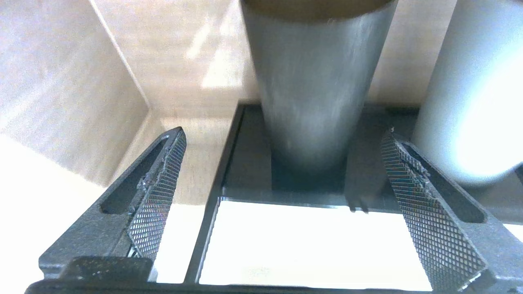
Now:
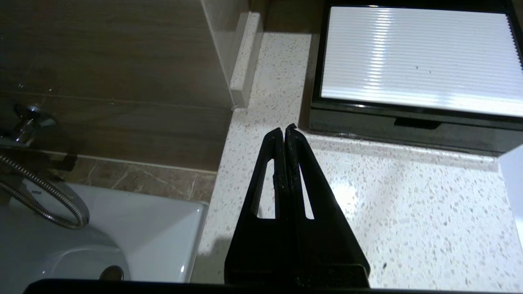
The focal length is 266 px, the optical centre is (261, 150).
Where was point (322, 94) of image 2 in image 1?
out of view
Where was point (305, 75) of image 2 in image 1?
out of view
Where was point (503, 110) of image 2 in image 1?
out of view
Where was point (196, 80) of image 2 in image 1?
out of view
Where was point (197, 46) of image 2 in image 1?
out of view
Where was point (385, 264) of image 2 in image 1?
out of view
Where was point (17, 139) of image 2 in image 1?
out of view
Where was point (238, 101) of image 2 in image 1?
out of view
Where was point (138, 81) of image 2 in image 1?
out of view
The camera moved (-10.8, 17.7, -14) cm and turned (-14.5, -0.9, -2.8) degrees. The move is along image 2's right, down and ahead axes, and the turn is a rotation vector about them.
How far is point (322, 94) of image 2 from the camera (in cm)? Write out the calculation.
In image 1: out of view, so can't triangulate
Depth by eye: about 28.1 cm
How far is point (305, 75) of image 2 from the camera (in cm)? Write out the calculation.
In image 1: out of view, so can't triangulate
Depth by eye: about 37.7 cm
